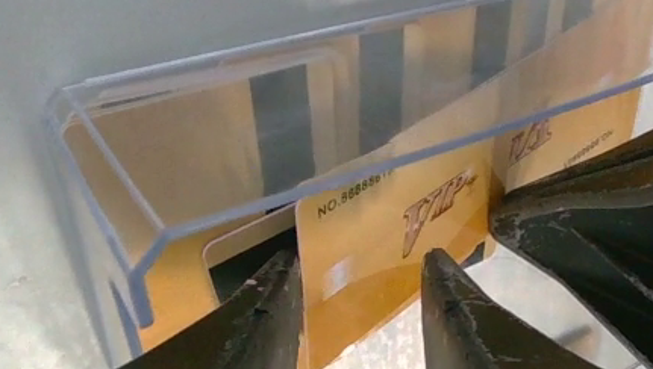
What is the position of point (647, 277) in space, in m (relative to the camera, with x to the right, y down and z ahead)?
(0.080, 0.023, 0.158)

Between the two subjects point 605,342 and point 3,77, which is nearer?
point 3,77

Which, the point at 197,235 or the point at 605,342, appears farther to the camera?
the point at 605,342

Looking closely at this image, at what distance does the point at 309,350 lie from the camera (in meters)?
0.158

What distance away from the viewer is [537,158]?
0.202 meters

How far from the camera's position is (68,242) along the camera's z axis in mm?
140

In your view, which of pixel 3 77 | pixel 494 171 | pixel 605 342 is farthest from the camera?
pixel 605 342

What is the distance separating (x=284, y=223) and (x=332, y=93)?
33 mm

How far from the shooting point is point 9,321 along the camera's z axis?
0.140 m

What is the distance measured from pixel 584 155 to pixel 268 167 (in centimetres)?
12.4

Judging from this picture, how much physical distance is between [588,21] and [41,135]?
0.156 meters

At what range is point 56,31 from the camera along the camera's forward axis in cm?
12.1

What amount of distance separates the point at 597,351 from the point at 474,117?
0.597 ft

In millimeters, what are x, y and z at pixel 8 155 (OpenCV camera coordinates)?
(-60, -6, 126)

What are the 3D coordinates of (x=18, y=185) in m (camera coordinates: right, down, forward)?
(-0.060, 0.000, 0.130)

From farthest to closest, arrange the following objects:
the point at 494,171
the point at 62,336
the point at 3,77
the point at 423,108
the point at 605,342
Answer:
the point at 605,342 > the point at 494,171 > the point at 423,108 > the point at 62,336 > the point at 3,77

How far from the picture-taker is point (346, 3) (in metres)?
0.151

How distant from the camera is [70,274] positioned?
14.3 cm

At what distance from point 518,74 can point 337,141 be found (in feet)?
0.204

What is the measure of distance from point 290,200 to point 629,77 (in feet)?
0.462

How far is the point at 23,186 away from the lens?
0.428 ft

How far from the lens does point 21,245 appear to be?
13.5 cm

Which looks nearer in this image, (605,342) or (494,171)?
(494,171)
